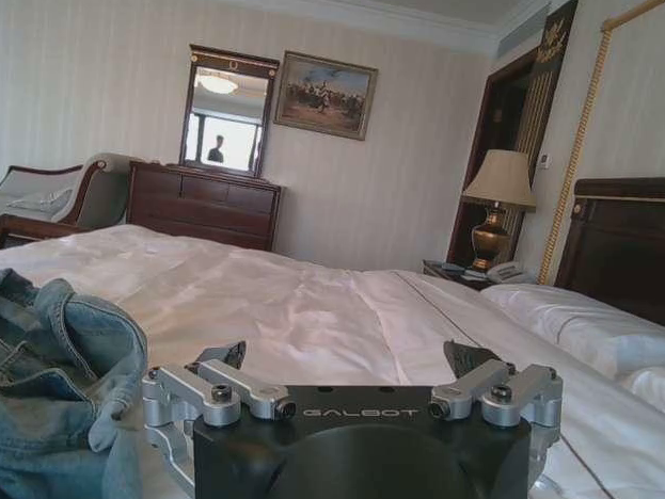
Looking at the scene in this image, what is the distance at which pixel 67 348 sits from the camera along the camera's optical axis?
0.492 metres

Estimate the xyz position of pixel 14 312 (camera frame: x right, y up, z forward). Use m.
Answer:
(-0.426, -0.085, 0.547)

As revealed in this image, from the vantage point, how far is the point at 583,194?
1995 millimetres

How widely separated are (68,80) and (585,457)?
169.00 inches

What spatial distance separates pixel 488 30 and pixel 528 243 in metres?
2.142

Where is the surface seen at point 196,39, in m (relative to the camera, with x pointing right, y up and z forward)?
(-1.151, 1.785, 3.519)

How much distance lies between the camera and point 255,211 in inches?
129.01

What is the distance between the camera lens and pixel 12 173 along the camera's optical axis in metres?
3.514

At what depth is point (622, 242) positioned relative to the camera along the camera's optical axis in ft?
5.705

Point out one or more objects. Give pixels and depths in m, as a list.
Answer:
- denim (53, 384): 0.423 m

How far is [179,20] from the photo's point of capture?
348.7cm

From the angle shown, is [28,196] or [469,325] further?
[28,196]

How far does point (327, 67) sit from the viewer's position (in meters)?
3.599

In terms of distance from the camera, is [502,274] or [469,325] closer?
[469,325]

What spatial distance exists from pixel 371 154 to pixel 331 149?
1.196 ft

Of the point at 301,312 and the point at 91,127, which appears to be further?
the point at 91,127

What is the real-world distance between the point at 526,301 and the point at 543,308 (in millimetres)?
113

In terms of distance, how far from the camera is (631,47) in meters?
1.953
